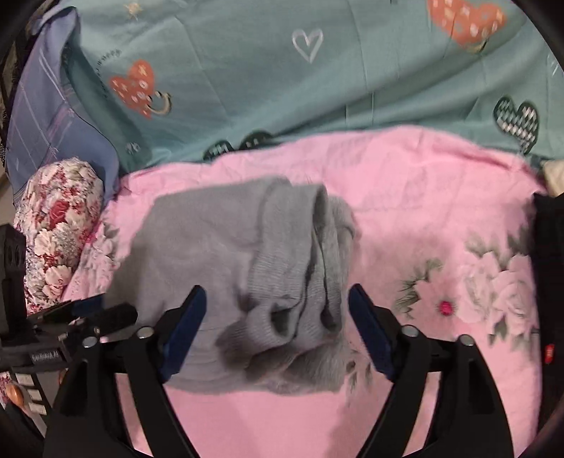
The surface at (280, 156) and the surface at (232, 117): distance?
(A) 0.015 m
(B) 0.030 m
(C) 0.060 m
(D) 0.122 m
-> (D) 0.122 m
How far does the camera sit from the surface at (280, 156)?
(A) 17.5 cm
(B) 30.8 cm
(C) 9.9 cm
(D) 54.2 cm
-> (B) 30.8 cm
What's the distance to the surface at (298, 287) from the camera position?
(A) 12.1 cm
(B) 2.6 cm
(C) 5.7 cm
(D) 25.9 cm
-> (A) 12.1 cm
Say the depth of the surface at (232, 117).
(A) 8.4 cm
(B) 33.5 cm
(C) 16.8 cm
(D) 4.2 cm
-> (B) 33.5 cm
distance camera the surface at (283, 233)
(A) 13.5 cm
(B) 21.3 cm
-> (A) 13.5 cm
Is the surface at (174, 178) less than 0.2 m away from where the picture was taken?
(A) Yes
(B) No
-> (B) No
